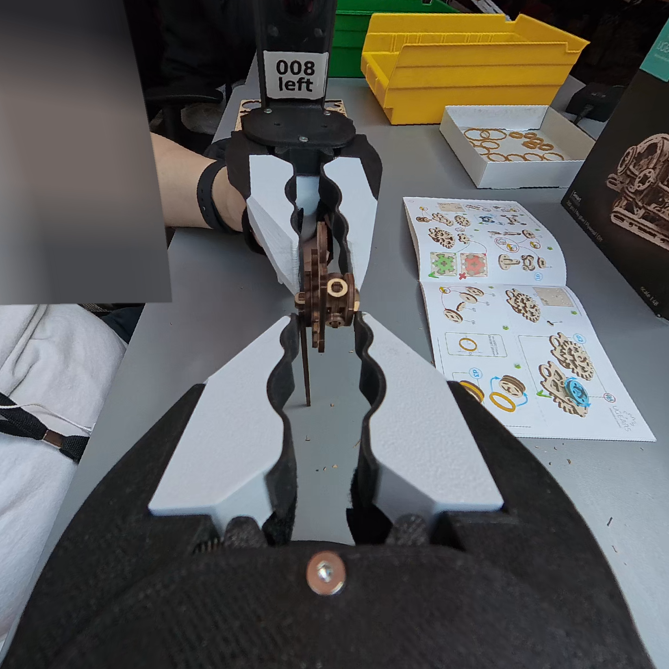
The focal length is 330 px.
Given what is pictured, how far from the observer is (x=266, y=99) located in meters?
0.23

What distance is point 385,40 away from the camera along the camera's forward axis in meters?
0.61

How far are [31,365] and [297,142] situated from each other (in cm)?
25.9

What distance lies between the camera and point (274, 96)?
22.5 centimetres

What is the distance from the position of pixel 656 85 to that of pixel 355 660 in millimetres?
457

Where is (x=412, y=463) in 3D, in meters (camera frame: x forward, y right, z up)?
(0.070, 0.017, -0.028)

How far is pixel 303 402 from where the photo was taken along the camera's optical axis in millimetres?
237

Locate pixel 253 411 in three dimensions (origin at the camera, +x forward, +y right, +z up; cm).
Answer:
(8.4, -2.1, -2.0)

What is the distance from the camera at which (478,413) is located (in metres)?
0.08

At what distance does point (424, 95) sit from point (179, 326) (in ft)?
1.68

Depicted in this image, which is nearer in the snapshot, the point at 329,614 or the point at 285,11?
the point at 329,614

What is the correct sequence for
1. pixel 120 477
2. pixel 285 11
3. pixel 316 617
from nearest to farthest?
pixel 316 617
pixel 120 477
pixel 285 11

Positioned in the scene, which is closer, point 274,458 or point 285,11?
point 274,458

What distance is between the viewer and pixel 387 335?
0.12 m

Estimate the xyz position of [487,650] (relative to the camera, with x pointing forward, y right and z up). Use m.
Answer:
(0.041, 0.020, -0.041)

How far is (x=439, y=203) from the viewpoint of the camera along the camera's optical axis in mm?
403

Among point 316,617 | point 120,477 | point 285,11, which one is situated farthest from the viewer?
point 285,11

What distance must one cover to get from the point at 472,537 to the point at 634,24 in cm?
329.5

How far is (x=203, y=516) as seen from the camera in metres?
0.06

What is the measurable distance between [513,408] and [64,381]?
0.35 m

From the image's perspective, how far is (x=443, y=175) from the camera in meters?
0.45

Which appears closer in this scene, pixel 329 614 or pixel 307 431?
pixel 329 614

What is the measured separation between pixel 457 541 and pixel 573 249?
15.83 inches
